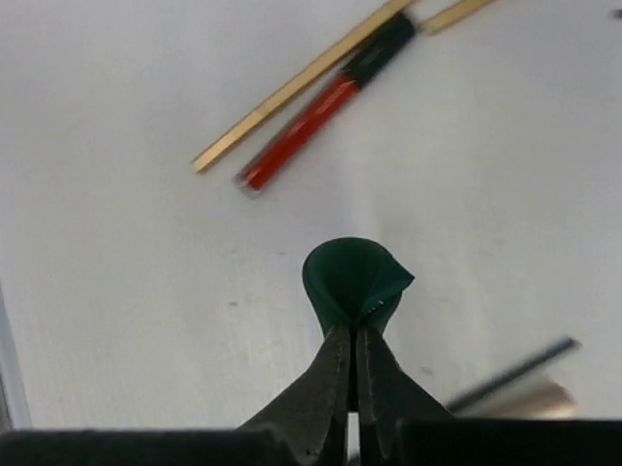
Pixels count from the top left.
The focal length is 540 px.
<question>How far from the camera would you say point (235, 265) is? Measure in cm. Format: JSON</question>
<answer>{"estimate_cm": 24.3}</answer>
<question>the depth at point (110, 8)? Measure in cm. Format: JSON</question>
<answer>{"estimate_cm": 25.1}</answer>
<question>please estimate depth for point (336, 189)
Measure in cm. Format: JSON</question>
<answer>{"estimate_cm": 23.8}</answer>
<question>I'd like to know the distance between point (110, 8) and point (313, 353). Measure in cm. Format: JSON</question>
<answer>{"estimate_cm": 18.0}</answer>
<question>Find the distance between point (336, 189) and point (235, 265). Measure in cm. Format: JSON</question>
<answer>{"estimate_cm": 5.6}</answer>
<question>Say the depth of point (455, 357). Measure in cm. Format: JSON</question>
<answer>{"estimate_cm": 23.2}</answer>
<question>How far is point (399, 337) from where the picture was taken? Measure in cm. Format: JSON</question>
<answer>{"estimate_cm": 23.5}</answer>
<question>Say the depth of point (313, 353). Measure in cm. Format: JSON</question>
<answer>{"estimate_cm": 23.9}</answer>
